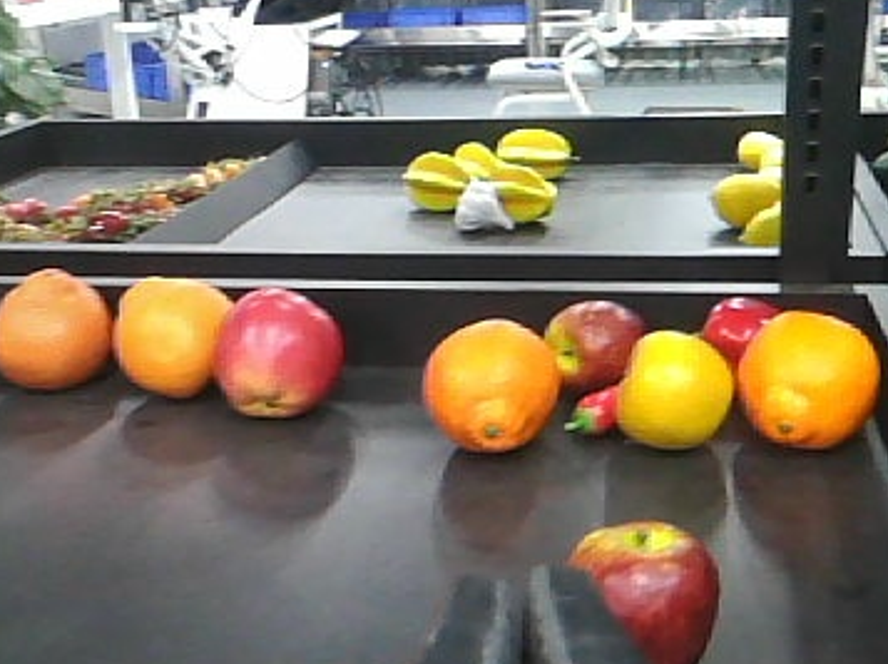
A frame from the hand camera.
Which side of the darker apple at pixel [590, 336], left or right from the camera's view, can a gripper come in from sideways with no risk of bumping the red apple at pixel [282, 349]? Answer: Right
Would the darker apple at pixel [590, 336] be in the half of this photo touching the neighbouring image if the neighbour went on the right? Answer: Yes
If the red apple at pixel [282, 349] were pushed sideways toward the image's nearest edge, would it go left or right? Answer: Left
